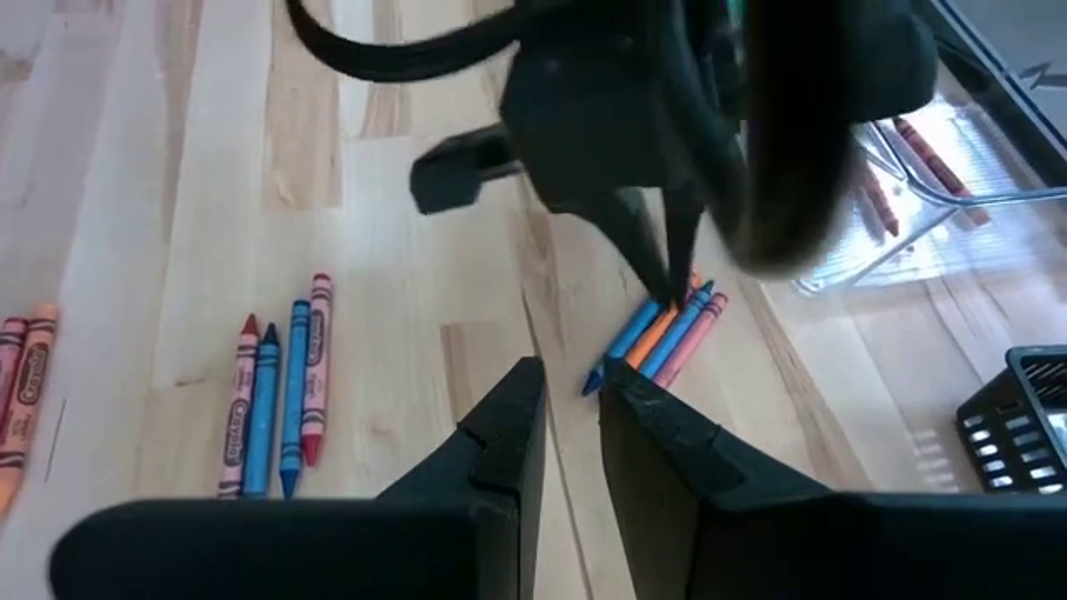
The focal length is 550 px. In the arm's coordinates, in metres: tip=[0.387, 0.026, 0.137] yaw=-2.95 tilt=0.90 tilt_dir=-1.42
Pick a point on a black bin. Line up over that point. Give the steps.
Black bin: pixel (1012, 415)
Going straight down, the gripper lands at: (538, 514)
Error right in the picture ≈ 0.204 m
Error up in the picture ≈ 0.036 m
Picture right, in the arm's axes = (cos(yaw), sin(yaw)) = (cos(-2.95), sin(-2.95)) = (-0.982, -0.190)
Picture up, in the arm's axes = (-sin(yaw), cos(yaw)) = (0.190, -0.982)
Move = error right × picture right + error up × picture up = 0.204 × (-0.982, -0.190) + 0.036 × (0.190, -0.982) = (-0.193, -0.074) m
New position = tip + move = (0.387, 0.026) + (-0.193, -0.074) = (0.194, -0.048) m
Length of the move = √((-0.193)² + (-0.074)²) = 0.207 m
Lined up before moving (within 0.02 m)? 0.207 ≥ 0.02, so no
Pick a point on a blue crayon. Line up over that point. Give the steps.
Blue crayon: pixel (264, 397)
Going straight down, the gripper lands at: (538, 514)
Error right in the picture ≈ -0.122 m
Error up in the picture ≈ 0.045 m
Picture right, in the arm's axes = (cos(yaw), sin(yaw)) = (cos(-2.95), sin(-2.95)) = (-0.982, -0.190)
Picture up, in the arm's axes = (-sin(yaw), cos(yaw)) = (0.190, -0.982)
Move = error right × picture right + error up × picture up = -0.122 × (-0.982, -0.190) + 0.045 × (0.190, -0.982) = (0.128, -0.021) m
New position = tip + move = (0.387, 0.026) + (0.128, -0.021) = (0.515, 0.005) m
Length of the move = √(0.128² + (-0.021)²) = 0.130 m
Lined up before moving (within 0.02 m)? 0.130 ≥ 0.02, so no
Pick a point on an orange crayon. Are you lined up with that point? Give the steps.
Orange crayon: pixel (39, 344)
Going straight down, the gripper lands at: (538, 514)
Error right in the picture ≈ -0.225 m
Error up in the picture ≈ 0.067 m
Picture right, in the arm's axes = (cos(yaw), sin(yaw)) = (cos(-2.95), sin(-2.95)) = (-0.982, -0.190)
Picture up, in the arm's axes = (-sin(yaw), cos(yaw)) = (0.190, -0.982)
Move = error right × picture right + error up × picture up = -0.225 × (-0.982, -0.190) + 0.067 × (0.190, -0.982) = (0.234, -0.023) m
New position = tip + move = (0.387, 0.026) + (0.234, -0.023) = (0.621, 0.003) m
Length of the move = √(0.234² + (-0.023)²) = 0.235 m
Lined up (within 0.02 m)? 0.235 ≥ 0.02, so no
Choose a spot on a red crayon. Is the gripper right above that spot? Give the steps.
Red crayon: pixel (317, 385)
Going straight down, the gripper lands at: (538, 514)
Error right in the picture ≈ -0.100 m
Error up in the picture ≈ 0.052 m
Picture right, in the arm's axes = (cos(yaw), sin(yaw)) = (cos(-2.95), sin(-2.95)) = (-0.982, -0.190)
Picture up, in the arm's axes = (-sin(yaw), cos(yaw)) = (0.190, -0.982)
Move = error right × picture right + error up × picture up = -0.100 × (-0.982, -0.190) + 0.052 × (0.190, -0.982) = (0.108, -0.032) m
New position = tip + move = (0.387, 0.026) + (0.108, -0.032) = (0.495, -0.006) m
Length of the move = √(0.108² + (-0.032)²) = 0.113 m
Lined up (within 0.02 m)? 0.113 ≥ 0.02, so no
